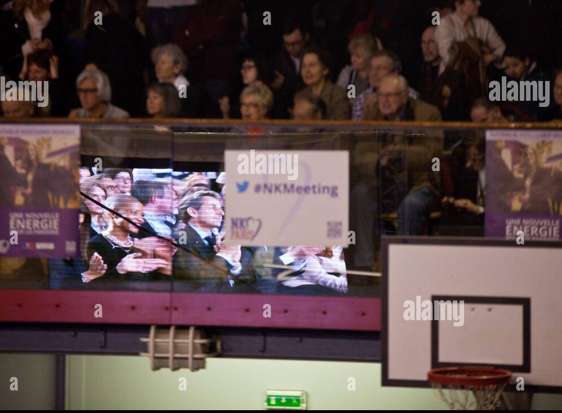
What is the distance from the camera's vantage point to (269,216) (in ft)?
39.9

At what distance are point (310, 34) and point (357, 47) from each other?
401 millimetres

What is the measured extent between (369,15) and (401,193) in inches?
58.9

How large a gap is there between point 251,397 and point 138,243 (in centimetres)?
188

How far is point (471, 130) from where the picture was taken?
1215 centimetres

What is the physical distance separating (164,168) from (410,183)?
77.7 inches

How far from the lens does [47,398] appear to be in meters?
13.4

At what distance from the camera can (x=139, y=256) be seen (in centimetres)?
1235

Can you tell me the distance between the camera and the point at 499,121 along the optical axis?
1221cm

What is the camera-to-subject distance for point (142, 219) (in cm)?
1235

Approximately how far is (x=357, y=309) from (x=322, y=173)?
3.63 ft

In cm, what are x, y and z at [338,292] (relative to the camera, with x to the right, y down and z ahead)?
(45, 68, 1213)

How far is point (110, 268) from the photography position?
1238cm

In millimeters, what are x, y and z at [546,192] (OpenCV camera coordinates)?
(2050, -111, 11971)

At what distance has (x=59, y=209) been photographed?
12.5 metres

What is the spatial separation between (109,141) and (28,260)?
46.1 inches

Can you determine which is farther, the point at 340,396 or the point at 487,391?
the point at 340,396

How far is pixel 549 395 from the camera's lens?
1213 cm
